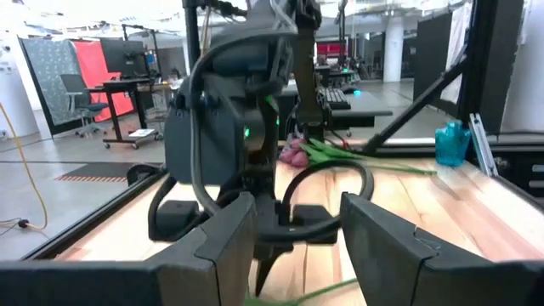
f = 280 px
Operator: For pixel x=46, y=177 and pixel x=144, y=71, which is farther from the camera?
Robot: pixel x=144, y=71
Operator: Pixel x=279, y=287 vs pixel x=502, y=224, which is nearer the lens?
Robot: pixel x=279, y=287
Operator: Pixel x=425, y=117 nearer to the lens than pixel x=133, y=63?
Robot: no
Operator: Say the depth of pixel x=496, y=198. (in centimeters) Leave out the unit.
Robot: 48
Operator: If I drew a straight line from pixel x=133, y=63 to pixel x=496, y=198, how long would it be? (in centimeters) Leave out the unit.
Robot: 457
